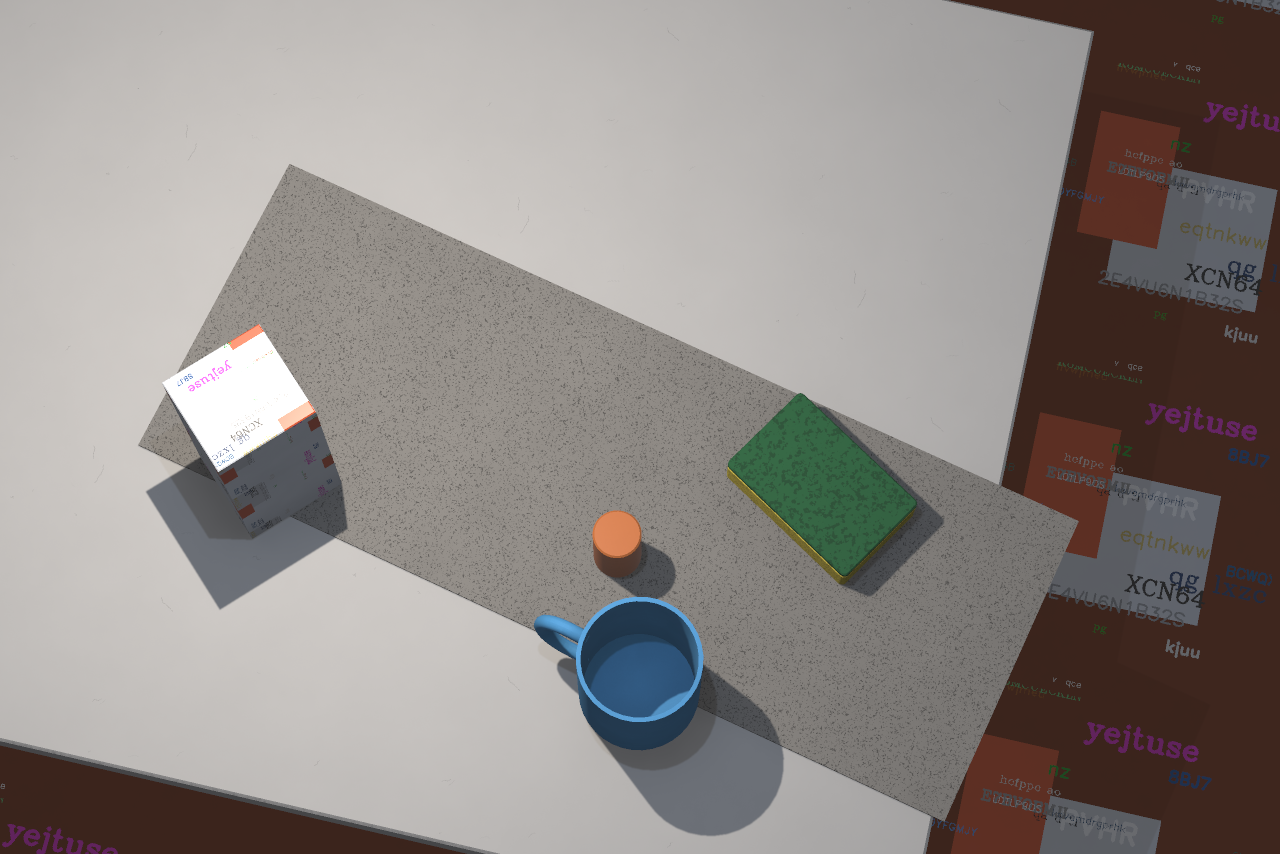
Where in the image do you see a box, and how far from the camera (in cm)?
(254, 430), 192.8 cm

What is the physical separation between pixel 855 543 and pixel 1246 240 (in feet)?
3.43

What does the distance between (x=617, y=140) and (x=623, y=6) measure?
10.5 centimetres

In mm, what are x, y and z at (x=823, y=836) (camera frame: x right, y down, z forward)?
(124, 277, 2045)

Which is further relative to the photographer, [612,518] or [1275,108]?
[1275,108]

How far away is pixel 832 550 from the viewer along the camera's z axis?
6.771 ft

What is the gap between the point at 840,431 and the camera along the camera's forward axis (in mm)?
2086

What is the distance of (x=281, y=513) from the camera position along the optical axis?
2084mm

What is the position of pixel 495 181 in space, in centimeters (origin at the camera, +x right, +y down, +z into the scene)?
(-10.4, -17.6, 217.1)

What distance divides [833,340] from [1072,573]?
2.673ft

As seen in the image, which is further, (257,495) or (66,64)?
(66,64)

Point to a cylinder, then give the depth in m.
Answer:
(617,543), 2.034 m

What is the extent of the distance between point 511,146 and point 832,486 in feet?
1.14

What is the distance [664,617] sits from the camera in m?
2.01

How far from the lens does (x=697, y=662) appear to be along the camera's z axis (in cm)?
199.3

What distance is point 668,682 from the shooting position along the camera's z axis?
6.781ft

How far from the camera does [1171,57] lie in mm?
3023

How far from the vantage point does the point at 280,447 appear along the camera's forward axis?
6.408 feet

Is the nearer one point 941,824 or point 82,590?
point 82,590
